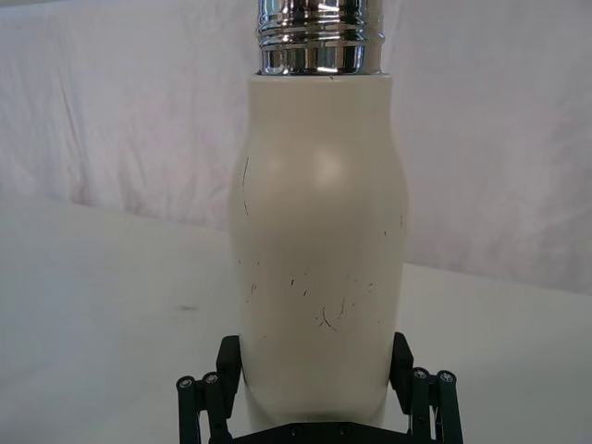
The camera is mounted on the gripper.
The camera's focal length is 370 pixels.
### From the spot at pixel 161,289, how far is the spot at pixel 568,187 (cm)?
approx. 44.1 cm

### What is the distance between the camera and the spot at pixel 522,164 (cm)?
approx. 39.0 cm

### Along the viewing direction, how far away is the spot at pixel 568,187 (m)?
approx. 0.381 m

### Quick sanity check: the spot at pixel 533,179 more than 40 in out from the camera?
no

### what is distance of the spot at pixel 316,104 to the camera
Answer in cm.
approx. 10.2 cm

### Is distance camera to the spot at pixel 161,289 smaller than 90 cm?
yes

